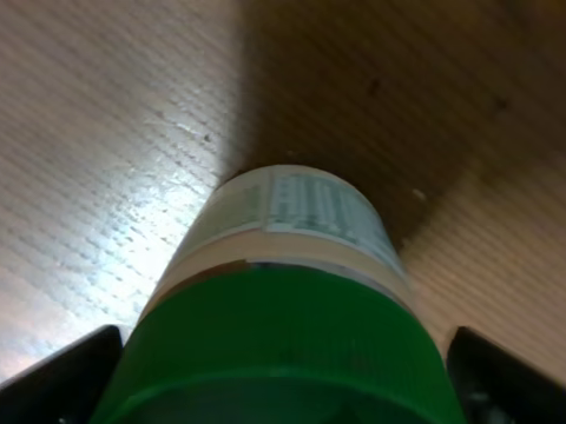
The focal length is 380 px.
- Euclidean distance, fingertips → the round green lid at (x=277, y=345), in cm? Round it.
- 4 cm.
